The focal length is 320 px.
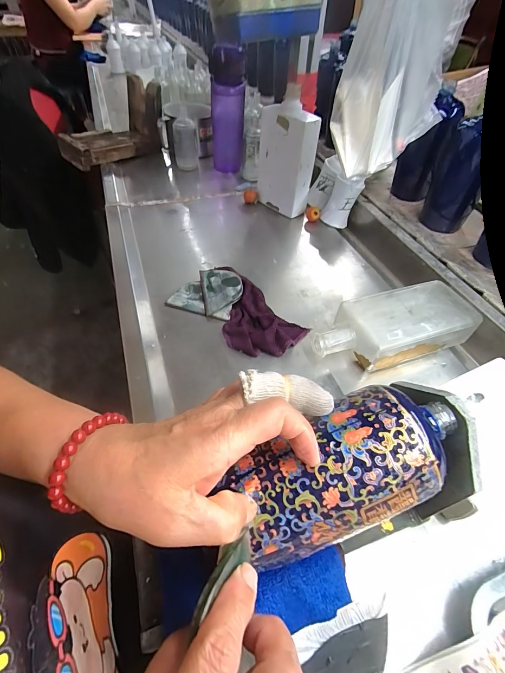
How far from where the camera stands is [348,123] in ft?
1.386

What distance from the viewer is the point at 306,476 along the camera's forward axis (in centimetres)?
19.8

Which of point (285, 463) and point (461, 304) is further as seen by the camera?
point (461, 304)

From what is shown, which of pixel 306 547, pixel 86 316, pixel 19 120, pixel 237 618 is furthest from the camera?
pixel 86 316

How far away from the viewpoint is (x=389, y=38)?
0.362 metres

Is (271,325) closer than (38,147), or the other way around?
(271,325)

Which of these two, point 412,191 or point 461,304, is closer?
point 461,304

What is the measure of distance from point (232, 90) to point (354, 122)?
38.4cm

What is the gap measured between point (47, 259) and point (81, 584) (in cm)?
125.6

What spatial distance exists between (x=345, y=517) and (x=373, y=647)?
11.4cm

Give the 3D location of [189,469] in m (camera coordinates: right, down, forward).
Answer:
(-0.032, 0.068, 0.164)

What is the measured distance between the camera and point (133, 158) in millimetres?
794

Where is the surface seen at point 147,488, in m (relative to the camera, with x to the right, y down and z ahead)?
(-0.052, 0.075, 0.159)

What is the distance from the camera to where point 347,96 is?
40.9 cm

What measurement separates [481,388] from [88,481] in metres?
0.380

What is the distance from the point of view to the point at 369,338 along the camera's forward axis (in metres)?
0.394

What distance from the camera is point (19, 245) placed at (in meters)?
1.644

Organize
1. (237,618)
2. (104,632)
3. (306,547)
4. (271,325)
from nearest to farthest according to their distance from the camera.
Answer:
(237,618)
(306,547)
(104,632)
(271,325)

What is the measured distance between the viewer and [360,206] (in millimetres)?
624

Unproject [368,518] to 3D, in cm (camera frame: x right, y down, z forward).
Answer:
(7.1, 11.3, 19.9)

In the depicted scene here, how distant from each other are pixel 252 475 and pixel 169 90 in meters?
1.127

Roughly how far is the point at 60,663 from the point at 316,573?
16.3 centimetres

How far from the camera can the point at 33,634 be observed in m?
0.176
